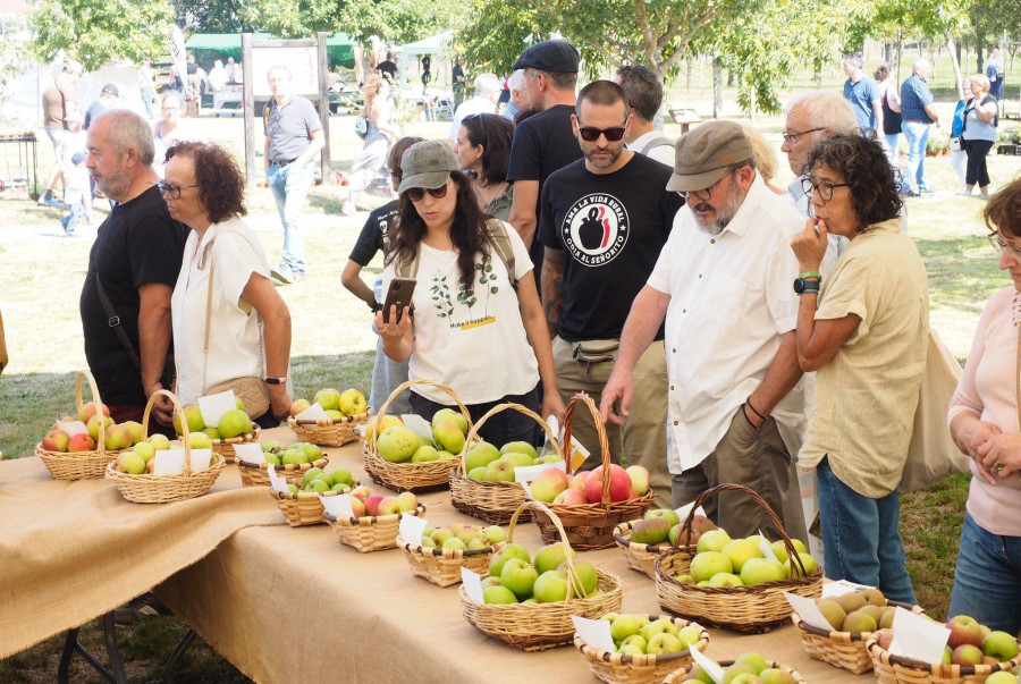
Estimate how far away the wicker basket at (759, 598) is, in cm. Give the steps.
Endpoints: (654, 577), (822, 576)
Physical size ≈ 30.3 cm
Apparent size = √((822 - 654)² + (577 - 576)²) = 168 px
Focal length ≈ 1130 px
Distance from the camera = focal length · physical size / apparent size = 1130 · 30.3 / 168 = 203.8 cm
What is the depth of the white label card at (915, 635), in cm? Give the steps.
Endpoints: (891, 628), (947, 643)
Physical size ≈ 8.8 cm
Apparent size = √((947 - 891)² + (643 - 628)²) = 58 px
Distance from the camera = focal length · physical size / apparent size = 1130 · 8.8 / 58 = 171.4 cm
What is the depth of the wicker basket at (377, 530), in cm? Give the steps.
Endpoints: (330, 527), (425, 509)
Physical size ≈ 22.1 cm
Apparent size = √((425 - 330)² + (527 - 509)²) = 97 px
Distance from the camera = focal length · physical size / apparent size = 1130 · 22.1 / 97 = 257.5 cm
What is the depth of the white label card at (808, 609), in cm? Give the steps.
Endpoints: (784, 593), (834, 629)
Physical size ≈ 10.5 cm
Apparent size = √((834 - 784)² + (629 - 593)²) = 62 px
Distance from the camera = focal length · physical size / apparent size = 1130 · 10.5 / 62 = 191.4 cm
